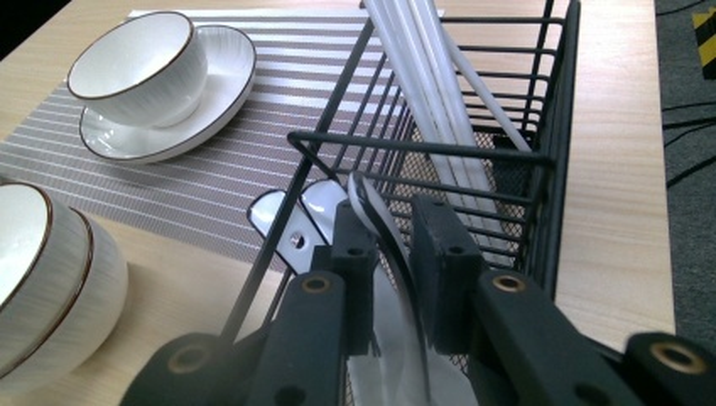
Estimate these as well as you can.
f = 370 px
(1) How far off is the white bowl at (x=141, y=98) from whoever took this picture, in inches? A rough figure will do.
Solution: The white bowl at (x=141, y=98) sits about 11 inches away.
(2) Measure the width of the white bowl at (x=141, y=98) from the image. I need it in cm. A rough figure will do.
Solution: Maybe 10 centimetres.
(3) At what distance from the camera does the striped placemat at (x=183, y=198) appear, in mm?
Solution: I'd say 308 millimetres.
